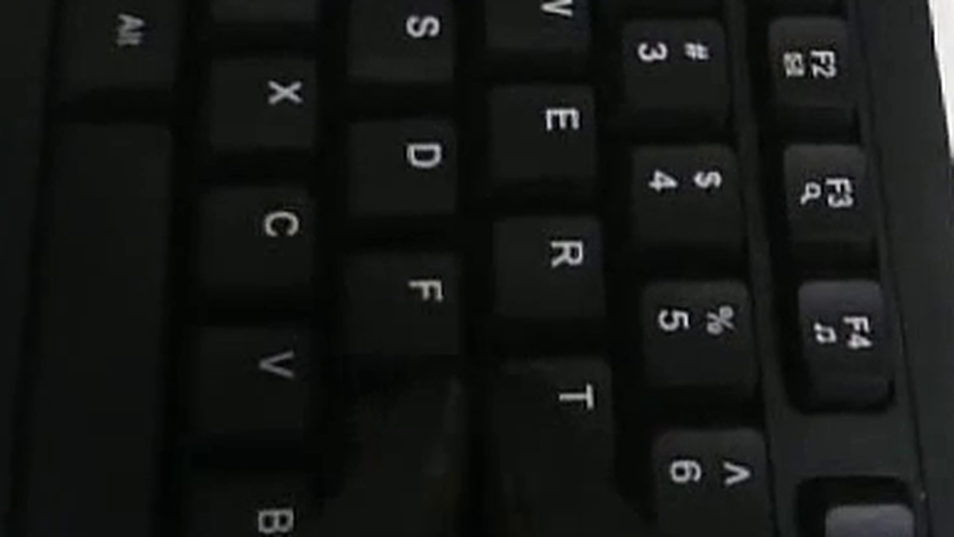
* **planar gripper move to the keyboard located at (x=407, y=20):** left: 0.8cm, up: 3.6cm
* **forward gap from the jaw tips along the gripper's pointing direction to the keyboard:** 6.7cm
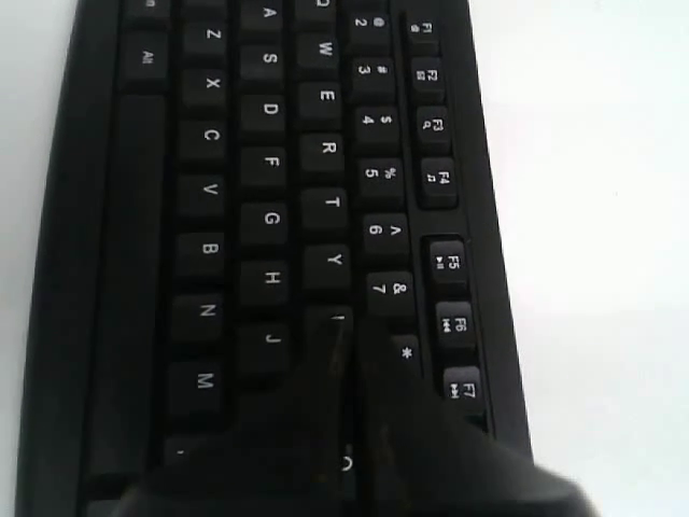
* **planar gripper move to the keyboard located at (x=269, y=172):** left: 2.5cm, up: 3.3cm
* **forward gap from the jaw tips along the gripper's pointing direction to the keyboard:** 6.7cm
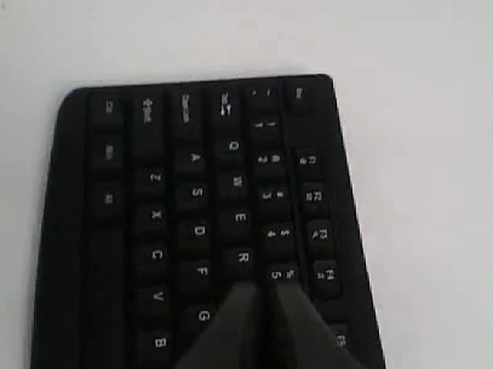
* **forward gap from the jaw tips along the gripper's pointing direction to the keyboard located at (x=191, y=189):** 16.1cm
